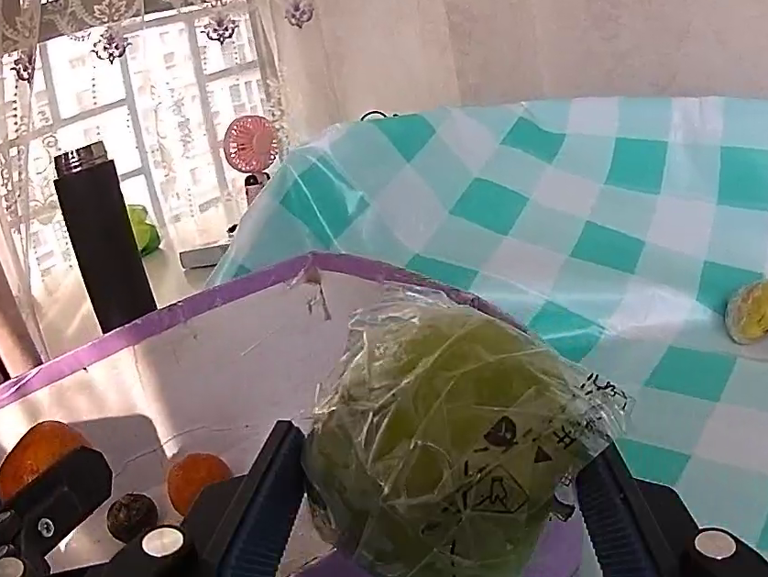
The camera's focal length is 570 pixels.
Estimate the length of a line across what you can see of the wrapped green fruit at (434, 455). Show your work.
Actual size ≈ 5.6 cm
Endpoints: (366, 568), (514, 327)
Size in pixels = sqrt((514 - 366)^2 + (568 - 327)^2) = 283 px
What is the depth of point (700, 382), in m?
0.372
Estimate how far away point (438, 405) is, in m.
0.100
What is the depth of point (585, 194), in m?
0.533
